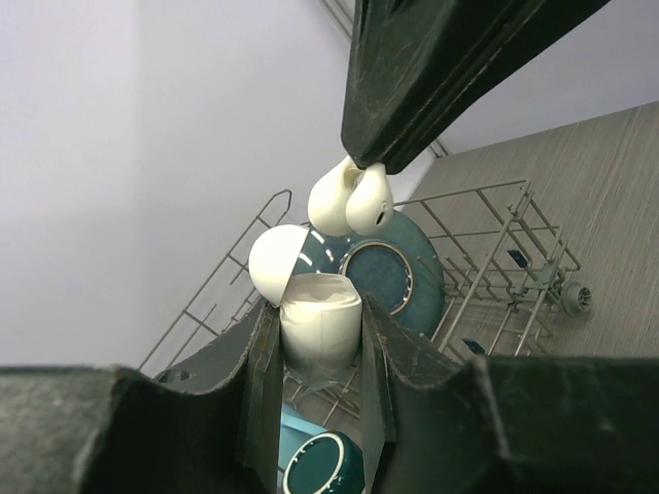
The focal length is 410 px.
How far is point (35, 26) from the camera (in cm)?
57.5
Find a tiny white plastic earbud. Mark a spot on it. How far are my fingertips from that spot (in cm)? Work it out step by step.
Where the fingertips would meet: pixel (321, 298), depth: about 14.9 cm
Tiny white plastic earbud: pixel (369, 208), depth: about 9.9 cm
Ahead = object depth - fingertip depth = 9.9 - 14.9 = -5.0 cm
Right of the fingertips: about 1.3 cm
Down from the fingertips: about -2.8 cm
Straight-line distance = sqrt(ahead^2 + right^2 + down^2) = sqrt((-5.0)^2 + 1.3^2 + (-2.8)^2) = 5.9 cm
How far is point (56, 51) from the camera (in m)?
0.588
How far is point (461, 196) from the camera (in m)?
0.754
